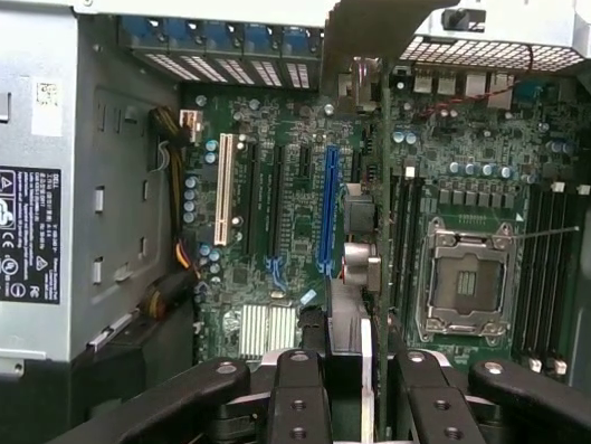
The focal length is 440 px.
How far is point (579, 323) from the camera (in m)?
0.353
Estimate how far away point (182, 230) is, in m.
0.346
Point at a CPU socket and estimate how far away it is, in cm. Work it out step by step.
Location: (466, 284)
Opposite edges: (462, 335), (469, 232)
Size in pixels = sqrt((469 - 462)**2 + (335 - 232)**2) = 103 px
Physical size ~ 8.4 cm
Depth = focal length * physical size / size in pixels = 440 * 8.4 / 103 = 35.9 cm
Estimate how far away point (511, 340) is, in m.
0.360
